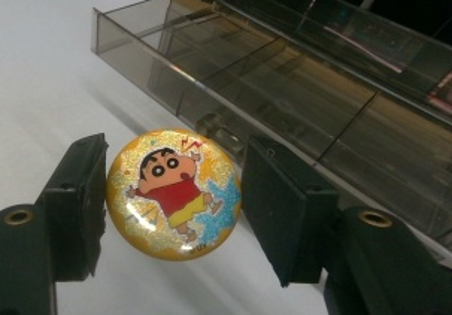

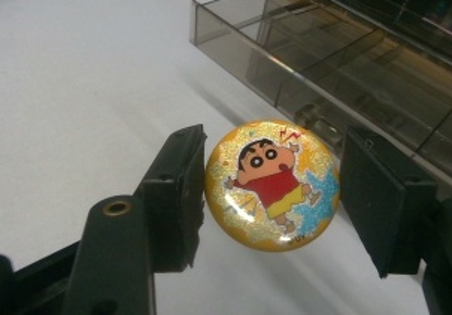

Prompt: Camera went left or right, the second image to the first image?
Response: Right.

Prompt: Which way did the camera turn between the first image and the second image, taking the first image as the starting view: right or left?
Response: Left.

